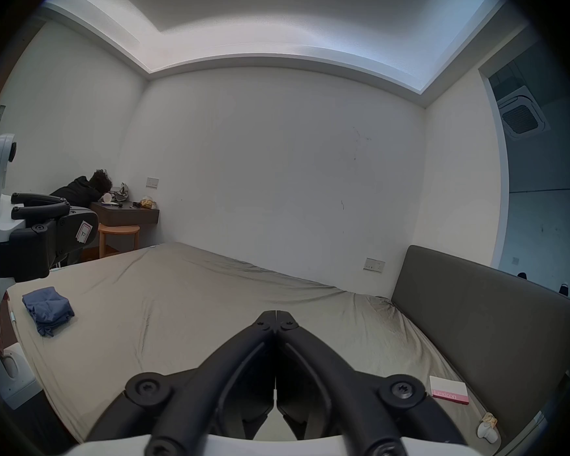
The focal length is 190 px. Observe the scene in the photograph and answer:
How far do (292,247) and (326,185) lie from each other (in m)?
0.552

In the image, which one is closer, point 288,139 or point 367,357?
point 367,357

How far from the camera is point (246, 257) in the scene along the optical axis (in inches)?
58.36

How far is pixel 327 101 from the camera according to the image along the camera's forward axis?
1348 mm

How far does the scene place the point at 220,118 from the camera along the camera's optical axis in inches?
56.28

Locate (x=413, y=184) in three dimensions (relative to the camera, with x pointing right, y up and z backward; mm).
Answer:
(1105, 380, -1320)

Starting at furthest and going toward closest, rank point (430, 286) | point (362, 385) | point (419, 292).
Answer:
point (419, 292) → point (430, 286) → point (362, 385)

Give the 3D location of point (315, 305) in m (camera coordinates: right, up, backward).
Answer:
(0.187, -0.460, -1.027)

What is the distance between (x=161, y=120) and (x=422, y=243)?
272.7 cm

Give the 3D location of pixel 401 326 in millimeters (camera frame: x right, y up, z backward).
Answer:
(738, -603, -902)

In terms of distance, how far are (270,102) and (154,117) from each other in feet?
4.407

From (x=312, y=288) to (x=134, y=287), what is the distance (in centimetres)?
112.8

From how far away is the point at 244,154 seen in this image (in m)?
1.433

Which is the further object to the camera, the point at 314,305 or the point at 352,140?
the point at 352,140

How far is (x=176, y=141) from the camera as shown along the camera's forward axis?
148.0cm

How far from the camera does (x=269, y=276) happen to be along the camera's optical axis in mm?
1316

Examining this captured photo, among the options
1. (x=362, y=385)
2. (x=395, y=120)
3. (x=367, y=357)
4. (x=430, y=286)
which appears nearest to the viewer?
(x=362, y=385)

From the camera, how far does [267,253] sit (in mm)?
1465

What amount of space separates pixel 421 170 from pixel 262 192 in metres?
1.408

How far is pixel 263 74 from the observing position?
54.02 inches

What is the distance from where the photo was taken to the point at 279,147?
55.39 inches

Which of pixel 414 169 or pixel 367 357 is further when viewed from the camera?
pixel 414 169

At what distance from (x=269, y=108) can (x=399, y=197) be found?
1327mm
